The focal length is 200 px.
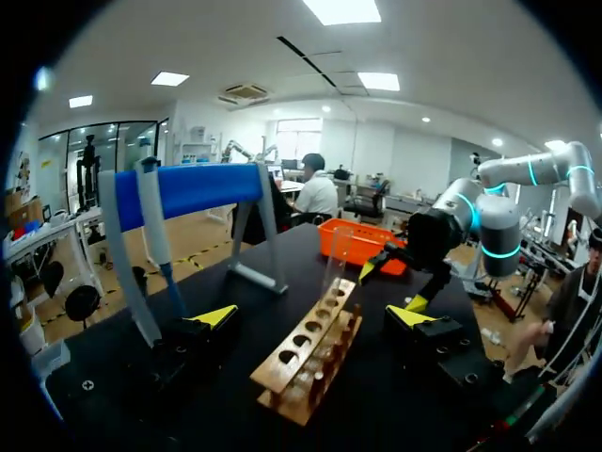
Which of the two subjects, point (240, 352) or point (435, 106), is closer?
point (240, 352)

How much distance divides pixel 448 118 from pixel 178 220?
5.47 meters

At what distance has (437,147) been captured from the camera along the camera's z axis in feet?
13.24

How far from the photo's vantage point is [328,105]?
384.0 centimetres

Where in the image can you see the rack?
[315, 353]

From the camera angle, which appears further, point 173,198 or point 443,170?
point 443,170

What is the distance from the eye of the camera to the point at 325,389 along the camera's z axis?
208 mm

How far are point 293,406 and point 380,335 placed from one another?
0.700 ft

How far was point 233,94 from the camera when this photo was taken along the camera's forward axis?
3.31 meters

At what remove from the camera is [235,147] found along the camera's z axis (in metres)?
2.45

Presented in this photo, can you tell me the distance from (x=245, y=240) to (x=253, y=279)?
3.554 ft

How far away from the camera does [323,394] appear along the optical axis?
0.20 m

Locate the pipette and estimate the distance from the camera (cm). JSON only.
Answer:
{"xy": [155, 226], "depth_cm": 16.5}

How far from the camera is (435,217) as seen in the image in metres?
0.28

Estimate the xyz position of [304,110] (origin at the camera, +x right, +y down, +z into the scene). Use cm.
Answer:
(-17.0, -318.6, 437.3)

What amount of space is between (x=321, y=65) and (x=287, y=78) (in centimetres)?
82.7

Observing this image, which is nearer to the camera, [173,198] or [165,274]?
[165,274]

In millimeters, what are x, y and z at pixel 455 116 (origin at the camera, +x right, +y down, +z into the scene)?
(2712, -2242, 2496)

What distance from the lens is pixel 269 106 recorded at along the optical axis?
414.4 centimetres
